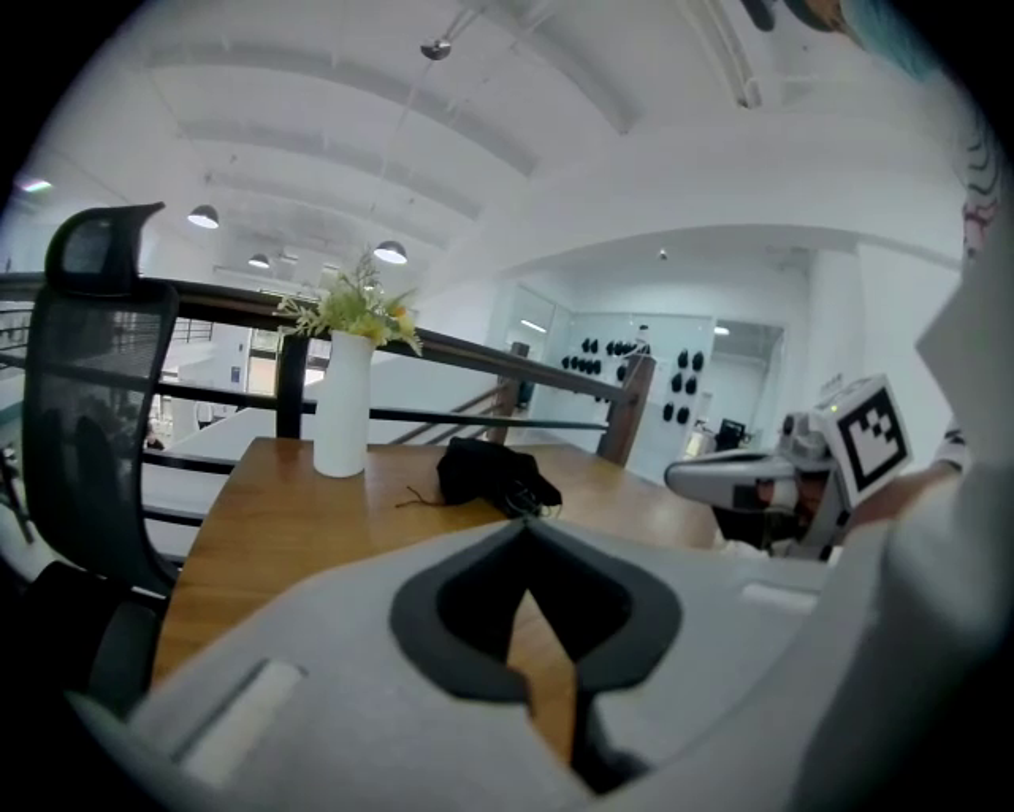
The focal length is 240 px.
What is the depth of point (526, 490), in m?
0.435
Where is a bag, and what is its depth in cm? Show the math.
Location: (491, 474)
Edge pixels: (437, 466), (560, 491)
Size in pixels = sqrt((560 - 437)^2 + (491 - 466)^2) = 126 px
True size: about 24.1 cm
Distance = focal length * true size / size in pixels = 240 * 24.1 / 126 = 45.9 cm
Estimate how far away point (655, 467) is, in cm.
350.1
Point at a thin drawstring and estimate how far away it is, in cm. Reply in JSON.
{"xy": [419, 498], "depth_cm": 40.1}
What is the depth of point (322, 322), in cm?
32.1
